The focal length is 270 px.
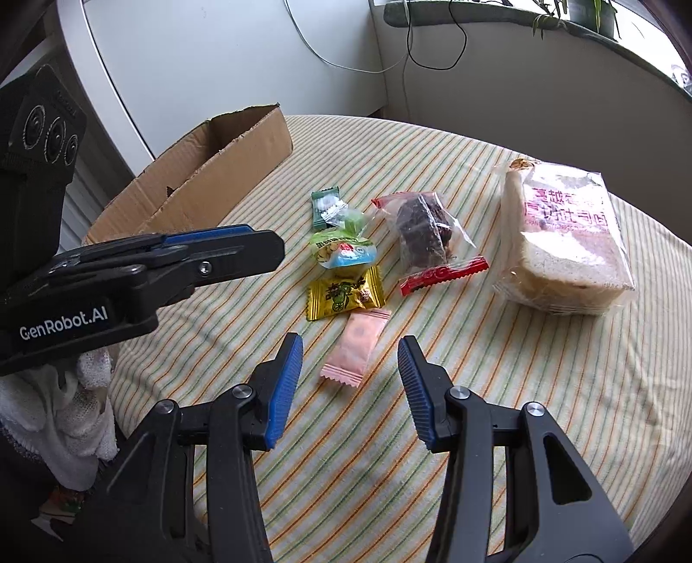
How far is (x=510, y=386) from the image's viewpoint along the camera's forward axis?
0.353ft

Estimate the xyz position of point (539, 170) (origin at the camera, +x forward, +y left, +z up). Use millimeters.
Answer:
(142, -136, 73)

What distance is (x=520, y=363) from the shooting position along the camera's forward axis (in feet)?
0.372

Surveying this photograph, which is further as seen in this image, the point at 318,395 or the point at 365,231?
the point at 365,231

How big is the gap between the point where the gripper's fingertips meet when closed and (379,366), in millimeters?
18

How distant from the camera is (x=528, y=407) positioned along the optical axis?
0.206 feet

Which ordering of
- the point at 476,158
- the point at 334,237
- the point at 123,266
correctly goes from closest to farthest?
the point at 123,266, the point at 334,237, the point at 476,158

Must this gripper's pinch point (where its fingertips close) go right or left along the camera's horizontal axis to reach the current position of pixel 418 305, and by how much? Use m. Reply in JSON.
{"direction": "right", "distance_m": 0.039}

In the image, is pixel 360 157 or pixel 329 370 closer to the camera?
pixel 329 370

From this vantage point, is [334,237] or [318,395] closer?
[318,395]

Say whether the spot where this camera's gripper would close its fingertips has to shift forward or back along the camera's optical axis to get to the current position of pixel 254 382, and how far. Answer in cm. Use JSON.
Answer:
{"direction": "back", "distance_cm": 4.5}

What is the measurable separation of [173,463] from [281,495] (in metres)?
0.079

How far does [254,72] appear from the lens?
13.32 inches

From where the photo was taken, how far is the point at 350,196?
0.215 metres

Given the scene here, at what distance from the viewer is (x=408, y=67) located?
20.05 inches

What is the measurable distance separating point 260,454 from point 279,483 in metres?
0.018

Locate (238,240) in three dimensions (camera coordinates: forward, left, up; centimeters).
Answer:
(10.2, 4.4, 1.4)

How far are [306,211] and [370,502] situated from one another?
0.205 m

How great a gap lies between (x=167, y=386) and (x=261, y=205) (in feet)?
0.575

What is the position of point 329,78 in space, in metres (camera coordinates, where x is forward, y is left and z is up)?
(0.463, 0.038, 0.422)

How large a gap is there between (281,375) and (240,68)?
0.464 m

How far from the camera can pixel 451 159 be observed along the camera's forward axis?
22.3 centimetres

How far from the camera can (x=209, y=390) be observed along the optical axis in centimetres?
13.6

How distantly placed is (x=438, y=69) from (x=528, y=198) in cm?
54.9

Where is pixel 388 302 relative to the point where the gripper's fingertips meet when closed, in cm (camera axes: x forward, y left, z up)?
(2.3, -2.3, 2.0)

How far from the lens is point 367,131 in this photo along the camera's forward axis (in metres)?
0.284

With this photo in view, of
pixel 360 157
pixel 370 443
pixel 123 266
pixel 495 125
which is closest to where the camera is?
pixel 123 266
